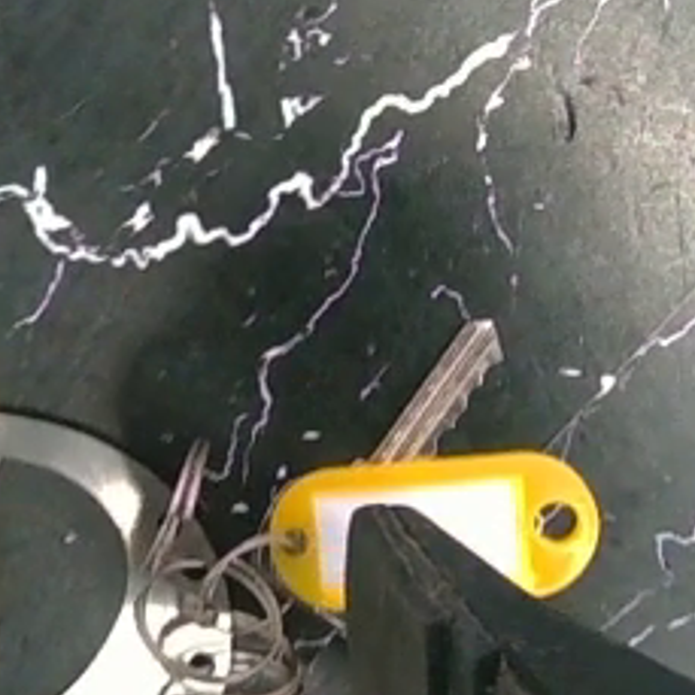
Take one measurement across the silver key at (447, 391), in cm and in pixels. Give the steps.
Physical span ≈ 2.5 cm
Edges: (398, 460), (494, 327)
Span in the image = √((494 − 398)² + (460 − 327)²) = 164 px
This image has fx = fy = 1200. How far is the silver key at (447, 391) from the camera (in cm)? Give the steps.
Depth = focal length × physical span ÷ span in the image = 1200 × 2.5 ÷ 164 = 18.3 cm
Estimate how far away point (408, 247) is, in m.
0.178
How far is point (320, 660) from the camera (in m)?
0.192
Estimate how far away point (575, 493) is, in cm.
17.7
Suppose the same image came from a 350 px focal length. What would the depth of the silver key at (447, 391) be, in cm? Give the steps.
Depth = focal length × physical span ÷ span in the image = 350 × 2.5 ÷ 164 = 5.3 cm
